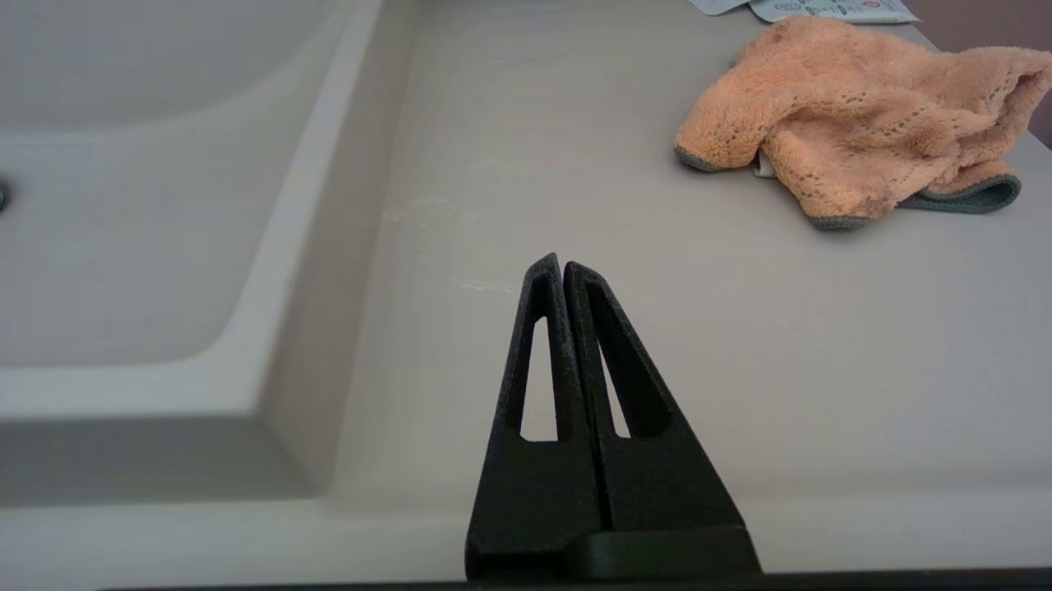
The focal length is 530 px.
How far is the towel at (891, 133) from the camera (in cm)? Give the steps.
Real size ~ 15.2 cm
Edge pixels: (695, 104), (1007, 151)
Size in pixels = sqrt((1007 - 695)**2 + (151 - 104)**2) = 316 px
Depth = focal length * real size / size in pixels = 530 * 15.2 / 316 = 25.5 cm
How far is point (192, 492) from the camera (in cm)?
16.9
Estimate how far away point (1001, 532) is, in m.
0.169
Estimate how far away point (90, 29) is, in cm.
32.9
